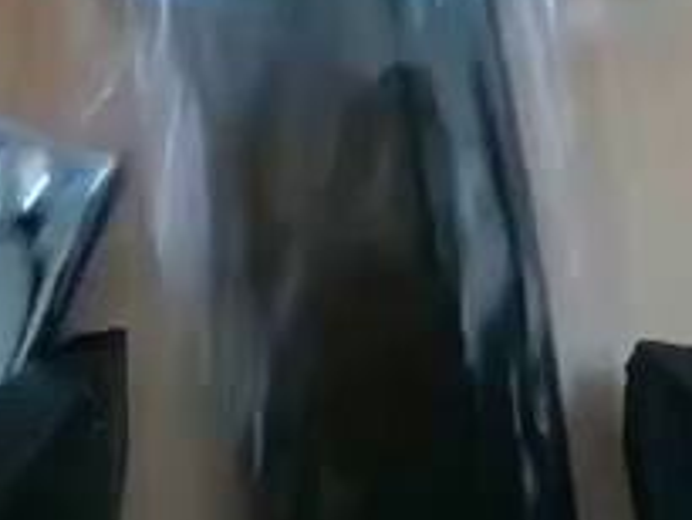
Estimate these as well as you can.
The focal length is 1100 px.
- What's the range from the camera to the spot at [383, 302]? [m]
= 0.099
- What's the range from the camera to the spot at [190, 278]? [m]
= 0.102
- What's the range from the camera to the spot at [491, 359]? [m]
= 0.099
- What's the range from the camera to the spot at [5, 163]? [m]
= 0.101
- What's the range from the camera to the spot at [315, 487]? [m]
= 0.097
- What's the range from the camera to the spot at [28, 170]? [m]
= 0.100
